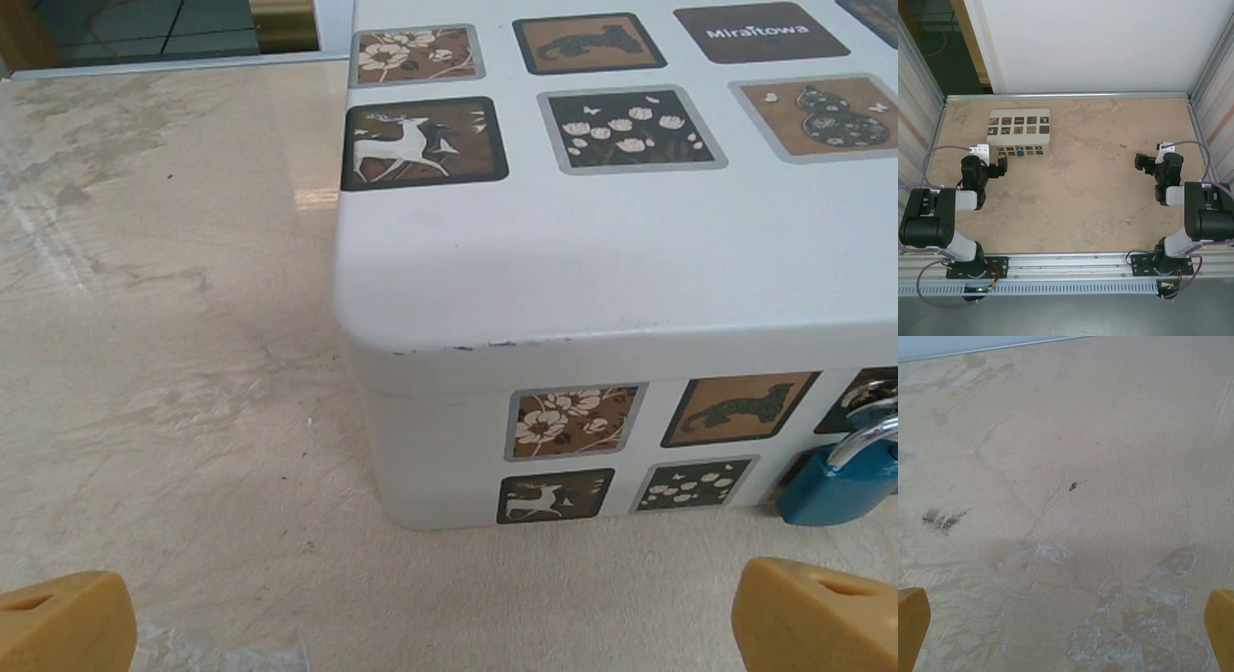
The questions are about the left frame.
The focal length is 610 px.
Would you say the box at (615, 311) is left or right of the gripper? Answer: right
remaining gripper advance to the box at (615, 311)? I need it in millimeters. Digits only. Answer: 38
